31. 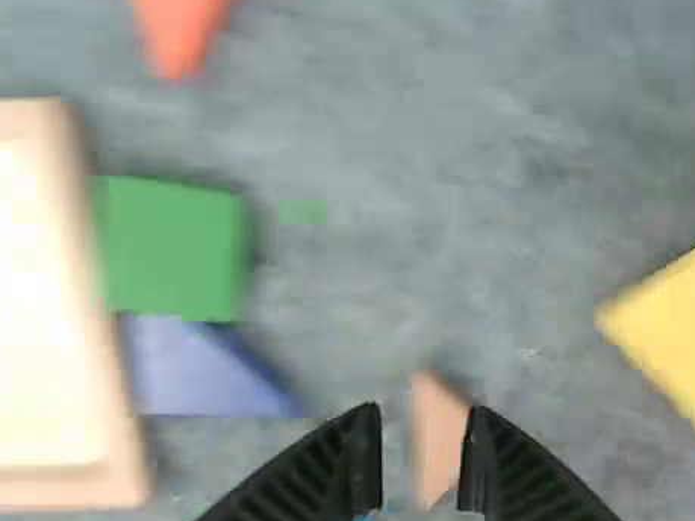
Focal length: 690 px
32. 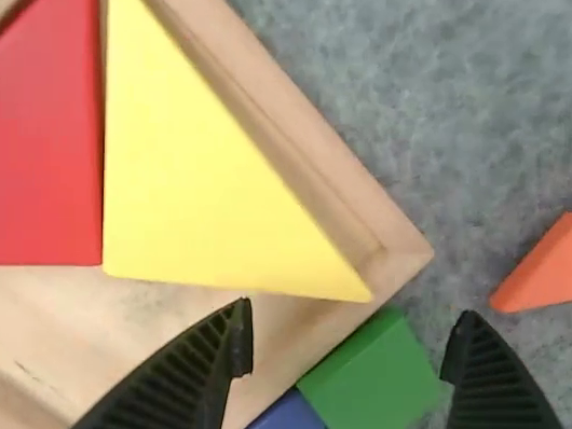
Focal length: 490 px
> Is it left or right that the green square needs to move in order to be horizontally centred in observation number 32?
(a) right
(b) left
b
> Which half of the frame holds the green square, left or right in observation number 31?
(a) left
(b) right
a
